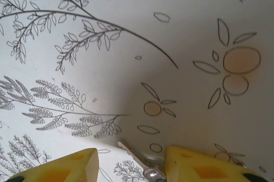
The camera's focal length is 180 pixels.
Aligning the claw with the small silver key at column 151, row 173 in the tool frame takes 0.4 in right and 0.6 in down.
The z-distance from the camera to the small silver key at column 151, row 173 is 3.9 in.
